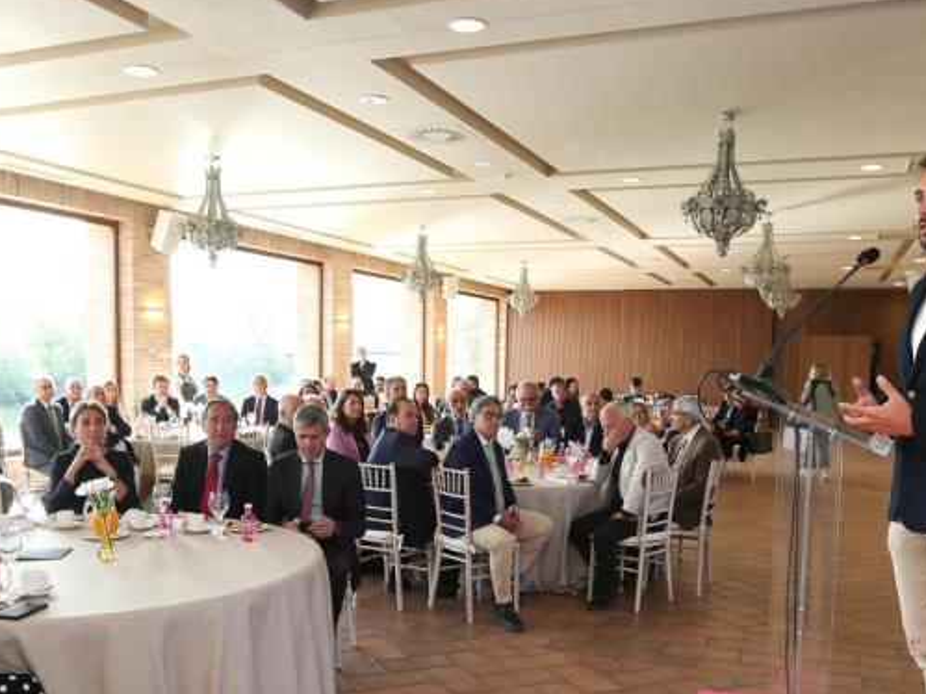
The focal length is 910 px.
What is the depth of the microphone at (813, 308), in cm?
198.9
